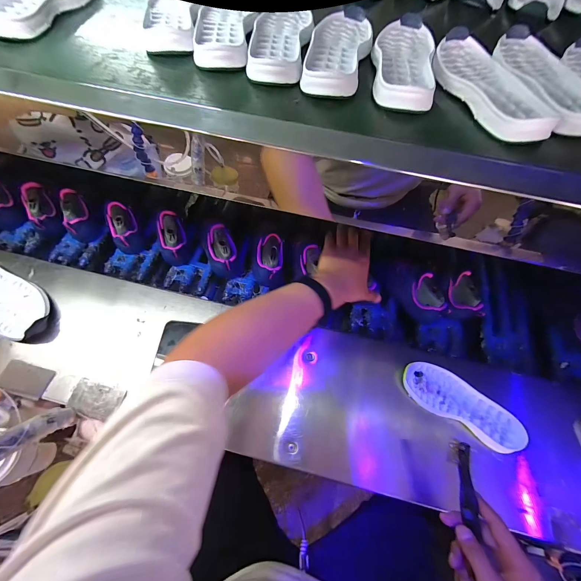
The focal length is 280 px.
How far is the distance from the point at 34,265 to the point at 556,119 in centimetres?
88.3

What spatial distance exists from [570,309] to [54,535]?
0.813 meters

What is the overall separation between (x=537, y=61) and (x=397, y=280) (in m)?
0.375

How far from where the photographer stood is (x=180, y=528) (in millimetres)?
164

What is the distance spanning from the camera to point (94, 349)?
502mm

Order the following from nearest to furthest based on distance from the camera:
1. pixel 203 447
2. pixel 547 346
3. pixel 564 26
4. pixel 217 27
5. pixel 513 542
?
pixel 203 447, pixel 513 542, pixel 217 27, pixel 564 26, pixel 547 346

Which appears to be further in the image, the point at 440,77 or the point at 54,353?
the point at 54,353

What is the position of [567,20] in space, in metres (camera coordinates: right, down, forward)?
(0.458, -0.448, 0.463)

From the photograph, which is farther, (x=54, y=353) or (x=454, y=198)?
(x=454, y=198)

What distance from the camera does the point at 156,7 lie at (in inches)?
15.32

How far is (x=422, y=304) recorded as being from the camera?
0.568 metres

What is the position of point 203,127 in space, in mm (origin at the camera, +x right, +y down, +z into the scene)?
(-90, -167, 279)

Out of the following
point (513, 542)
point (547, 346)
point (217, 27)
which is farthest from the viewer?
point (547, 346)

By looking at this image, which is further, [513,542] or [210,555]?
[210,555]

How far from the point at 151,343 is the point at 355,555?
1.867 feet

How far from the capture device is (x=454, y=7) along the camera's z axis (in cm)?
48.7

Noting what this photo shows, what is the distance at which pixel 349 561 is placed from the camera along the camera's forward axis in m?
0.538

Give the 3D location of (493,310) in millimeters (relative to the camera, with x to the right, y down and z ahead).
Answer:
(455, 44, 628)

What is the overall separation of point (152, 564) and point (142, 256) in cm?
62.4

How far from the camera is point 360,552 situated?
542 mm

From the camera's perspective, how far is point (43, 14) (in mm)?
364

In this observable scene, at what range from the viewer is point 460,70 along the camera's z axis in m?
0.360

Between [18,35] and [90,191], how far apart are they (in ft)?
1.084
